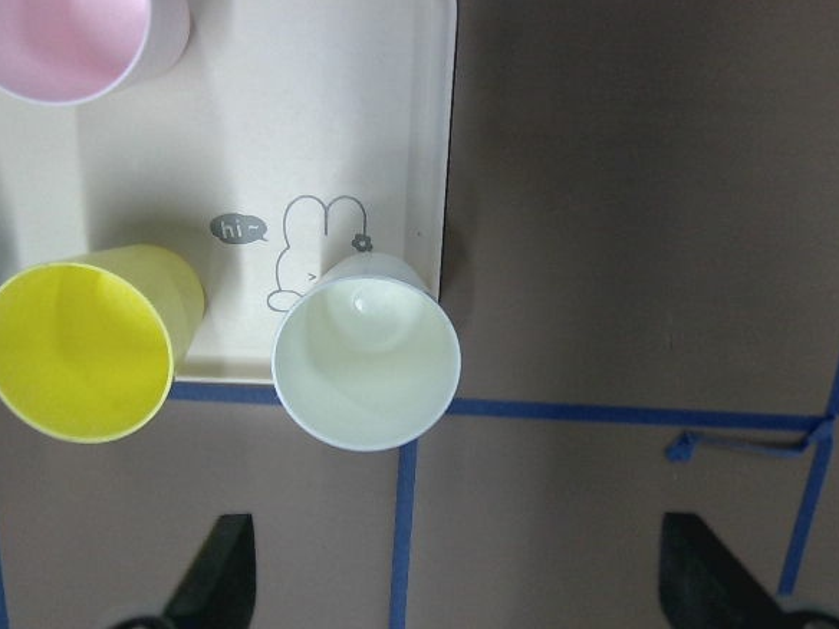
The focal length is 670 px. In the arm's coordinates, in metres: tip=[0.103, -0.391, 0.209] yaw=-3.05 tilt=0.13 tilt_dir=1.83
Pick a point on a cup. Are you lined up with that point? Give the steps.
Cup: pixel (86, 335)
Going straight down, the gripper lands at: (435, 348)
Error right in the image ≈ -0.164 m
Error up in the image ≈ 0.001 m
Image right, in the arm's axes = (cos(yaw), sin(yaw)) = (cos(-3.05), sin(-3.05)) = (-0.996, -0.091)
Image up, in the arm's axes = (-sin(yaw), cos(yaw)) = (0.091, -0.996)
Move = error right · image right + error up · image up = -0.164 · (-0.996, -0.091) + 0.001 · (0.091, -0.996) = (0.163, 0.014) m
New position = tip + move = (0.103, -0.391) + (0.163, 0.014) = (0.266, -0.377) m
Length of the move = √(0.163² + 0.014²) = 0.164 m
Lined up (within 0.02 m)? 0.164 ≥ 0.02, so no
